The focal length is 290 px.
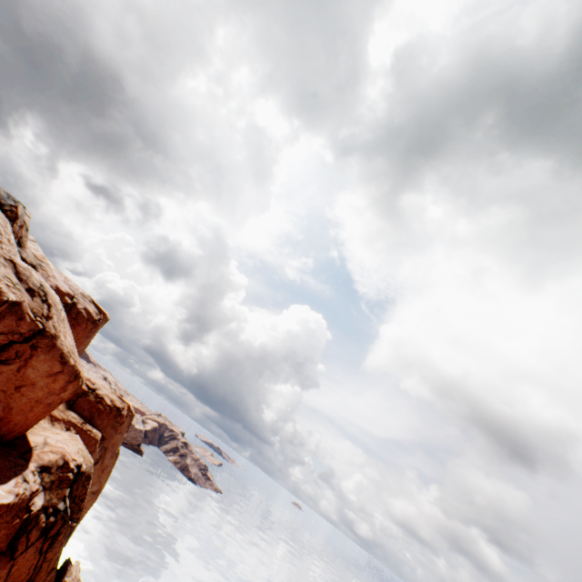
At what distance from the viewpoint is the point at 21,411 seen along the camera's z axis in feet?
84.2

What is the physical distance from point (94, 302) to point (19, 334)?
15015 millimetres

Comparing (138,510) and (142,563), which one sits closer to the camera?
(142,563)

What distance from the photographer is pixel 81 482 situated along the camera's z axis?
94.4 ft

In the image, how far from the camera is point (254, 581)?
247 feet

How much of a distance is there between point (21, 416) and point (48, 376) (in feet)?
12.0

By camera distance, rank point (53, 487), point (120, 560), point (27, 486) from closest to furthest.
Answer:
1. point (27, 486)
2. point (53, 487)
3. point (120, 560)

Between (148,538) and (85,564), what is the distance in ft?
69.2

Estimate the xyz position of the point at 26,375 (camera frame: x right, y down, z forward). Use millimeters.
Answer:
(-23121, 7362, 25469)

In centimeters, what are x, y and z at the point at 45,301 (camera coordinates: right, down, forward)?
(-2284, 97, 2712)

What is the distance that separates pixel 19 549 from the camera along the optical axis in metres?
21.4

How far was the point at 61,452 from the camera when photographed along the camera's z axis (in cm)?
2741

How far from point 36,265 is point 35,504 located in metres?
21.9

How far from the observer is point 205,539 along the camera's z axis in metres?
78.8

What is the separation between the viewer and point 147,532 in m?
62.6

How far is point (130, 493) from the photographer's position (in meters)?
74.2

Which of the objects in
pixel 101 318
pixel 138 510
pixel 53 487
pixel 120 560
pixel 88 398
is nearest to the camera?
pixel 53 487

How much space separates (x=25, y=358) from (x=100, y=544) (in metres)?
44.7

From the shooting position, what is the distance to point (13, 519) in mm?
21188

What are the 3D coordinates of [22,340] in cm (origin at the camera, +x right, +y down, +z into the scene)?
(-2244, 414, 2430)

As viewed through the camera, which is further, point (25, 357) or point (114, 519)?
point (114, 519)

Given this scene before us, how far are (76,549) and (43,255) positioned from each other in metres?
45.1

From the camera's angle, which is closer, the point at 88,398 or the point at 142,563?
the point at 88,398
